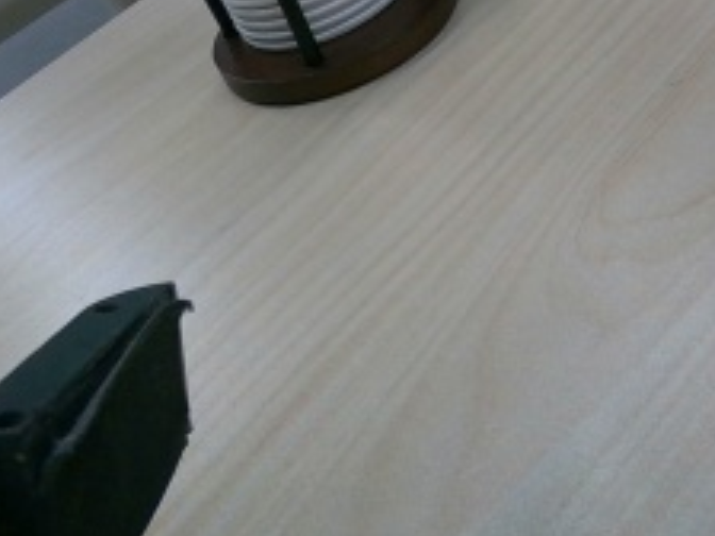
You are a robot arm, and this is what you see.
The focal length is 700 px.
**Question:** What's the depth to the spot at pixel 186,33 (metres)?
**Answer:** I'd estimate 0.355 metres.

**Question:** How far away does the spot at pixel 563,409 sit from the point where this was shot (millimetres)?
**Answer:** Roughly 143 millimetres.

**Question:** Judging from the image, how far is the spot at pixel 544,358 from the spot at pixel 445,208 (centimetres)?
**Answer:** Somewhere around 6.1 centimetres.

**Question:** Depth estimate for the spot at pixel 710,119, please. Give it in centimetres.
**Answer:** The spot at pixel 710,119 sits about 18.4 centimetres away.

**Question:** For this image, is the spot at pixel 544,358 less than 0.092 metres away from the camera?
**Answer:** No.

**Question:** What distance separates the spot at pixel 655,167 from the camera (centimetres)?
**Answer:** The depth is 18.0 centimetres.

